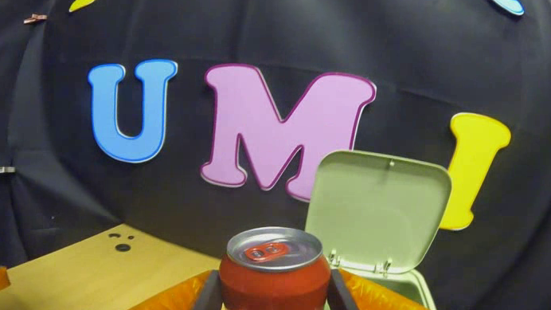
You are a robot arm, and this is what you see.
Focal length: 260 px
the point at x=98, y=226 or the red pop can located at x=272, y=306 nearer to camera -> the red pop can located at x=272, y=306
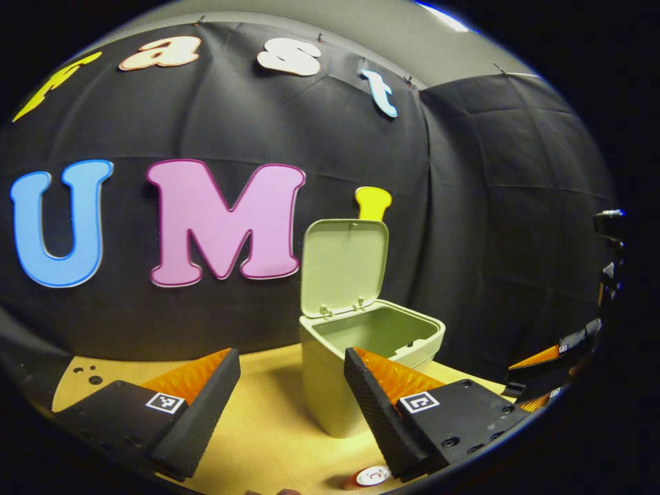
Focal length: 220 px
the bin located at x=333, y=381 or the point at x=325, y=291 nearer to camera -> the bin located at x=333, y=381
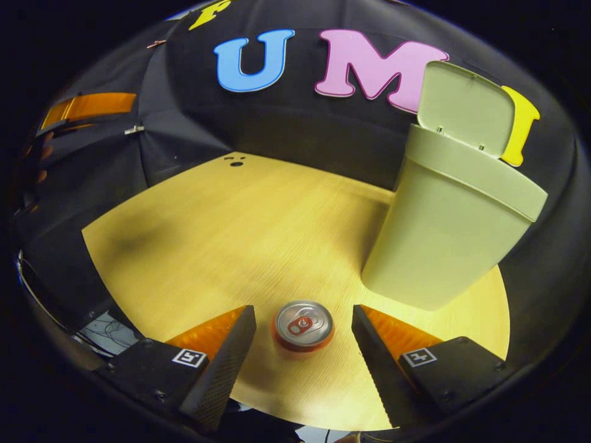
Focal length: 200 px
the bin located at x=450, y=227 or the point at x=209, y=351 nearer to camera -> the point at x=209, y=351
